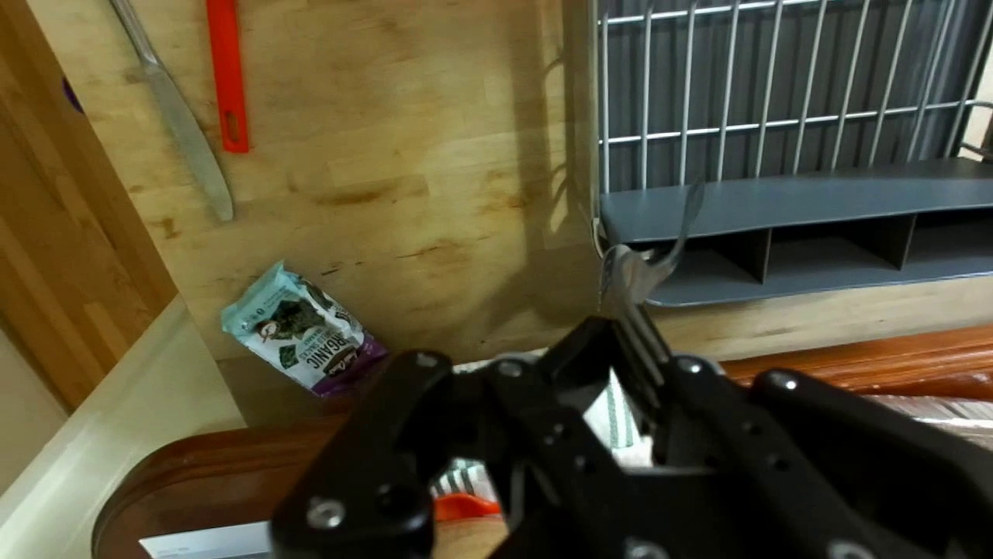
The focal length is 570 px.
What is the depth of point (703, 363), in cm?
13.0
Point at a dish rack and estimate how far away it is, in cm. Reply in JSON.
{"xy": [808, 119], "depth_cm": 44.1}
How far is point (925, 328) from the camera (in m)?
0.60
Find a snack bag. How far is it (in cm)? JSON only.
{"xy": [288, 321], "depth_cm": 52.6}
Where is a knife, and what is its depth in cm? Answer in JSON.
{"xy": [177, 113], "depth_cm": 46.3}
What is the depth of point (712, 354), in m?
0.61
